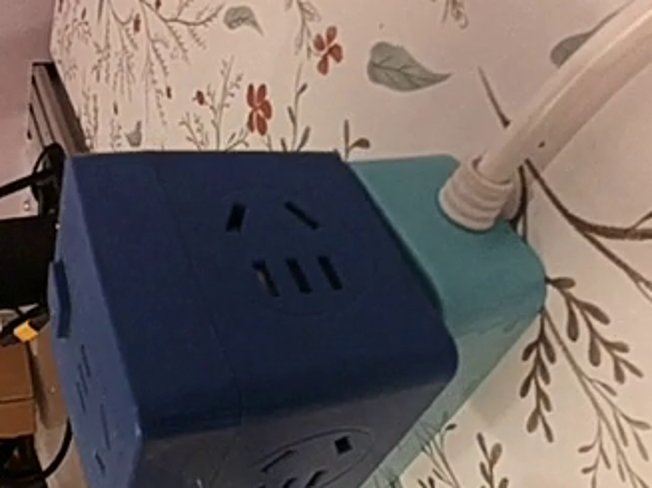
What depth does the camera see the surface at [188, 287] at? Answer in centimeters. 10.7 cm.
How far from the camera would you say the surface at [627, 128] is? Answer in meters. 0.122 m from the camera.
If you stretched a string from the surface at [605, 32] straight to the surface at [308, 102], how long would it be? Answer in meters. Around 0.111 m, point to point.
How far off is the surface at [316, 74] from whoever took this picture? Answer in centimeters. It's about 20.7 cm away.
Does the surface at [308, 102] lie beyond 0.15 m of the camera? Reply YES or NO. YES
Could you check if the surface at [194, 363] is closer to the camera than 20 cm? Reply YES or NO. YES
